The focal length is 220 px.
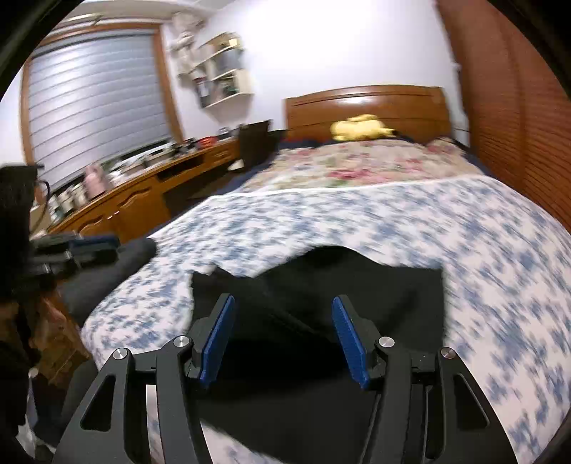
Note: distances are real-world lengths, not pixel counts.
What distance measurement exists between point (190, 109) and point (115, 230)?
4.795 feet

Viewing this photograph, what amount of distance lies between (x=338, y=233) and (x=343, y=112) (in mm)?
1483

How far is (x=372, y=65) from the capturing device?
50.05 inches

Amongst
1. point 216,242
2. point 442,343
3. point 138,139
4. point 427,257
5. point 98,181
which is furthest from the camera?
point 138,139

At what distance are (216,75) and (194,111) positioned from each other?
0.429 meters

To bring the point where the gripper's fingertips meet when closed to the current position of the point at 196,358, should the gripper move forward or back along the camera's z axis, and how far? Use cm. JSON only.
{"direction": "back", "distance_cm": 5.7}

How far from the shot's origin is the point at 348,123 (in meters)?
1.501

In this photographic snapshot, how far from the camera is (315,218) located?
0.674 m

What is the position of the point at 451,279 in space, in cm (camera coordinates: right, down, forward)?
(30.8, 5.3, 33.2)

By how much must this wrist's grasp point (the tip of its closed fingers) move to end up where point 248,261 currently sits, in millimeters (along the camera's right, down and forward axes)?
(-82, -8, 412)

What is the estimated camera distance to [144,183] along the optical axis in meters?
1.175

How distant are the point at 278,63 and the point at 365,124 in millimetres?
987

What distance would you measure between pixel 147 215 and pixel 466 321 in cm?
151.2

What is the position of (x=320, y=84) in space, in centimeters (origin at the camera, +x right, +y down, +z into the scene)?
(32.1, -140.0, 154.4)

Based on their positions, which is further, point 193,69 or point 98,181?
point 193,69

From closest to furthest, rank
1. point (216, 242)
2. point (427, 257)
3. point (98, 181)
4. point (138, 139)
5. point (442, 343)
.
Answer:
point (442, 343) < point (427, 257) < point (216, 242) < point (98, 181) < point (138, 139)

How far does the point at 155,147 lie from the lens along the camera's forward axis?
5.228 feet

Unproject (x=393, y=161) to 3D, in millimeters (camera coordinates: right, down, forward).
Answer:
(640, -514, 1142)

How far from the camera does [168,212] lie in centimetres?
136.6

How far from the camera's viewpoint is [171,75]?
1.482m

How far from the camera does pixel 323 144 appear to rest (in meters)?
1.645

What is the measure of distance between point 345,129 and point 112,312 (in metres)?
1.738

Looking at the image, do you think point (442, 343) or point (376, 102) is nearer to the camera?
point (442, 343)

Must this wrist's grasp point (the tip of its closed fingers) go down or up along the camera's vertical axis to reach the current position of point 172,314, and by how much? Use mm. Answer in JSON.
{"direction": "down", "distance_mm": 96}

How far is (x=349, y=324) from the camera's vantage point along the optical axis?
93 millimetres

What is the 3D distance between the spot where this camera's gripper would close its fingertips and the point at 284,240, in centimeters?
47.2

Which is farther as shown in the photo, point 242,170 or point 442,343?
point 242,170
